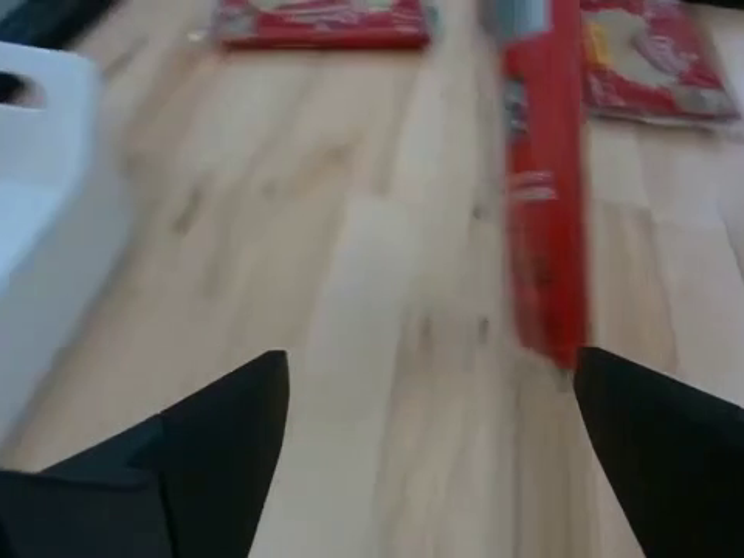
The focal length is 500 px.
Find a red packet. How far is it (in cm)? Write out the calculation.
Pixel: (268, 33)
Opposite edges: (213, 24), (428, 24)
Apparent size = 428 − 213 = 215 px
True size ≈ 16.7 cm
Depth = focal length × true size / apparent size = 500 × 16.7 / 215 = 38.8 cm
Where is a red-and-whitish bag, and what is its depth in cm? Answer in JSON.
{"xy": [651, 76], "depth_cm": 36.5}
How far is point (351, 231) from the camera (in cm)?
27.6
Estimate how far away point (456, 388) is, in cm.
22.5
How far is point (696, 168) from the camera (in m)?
0.330
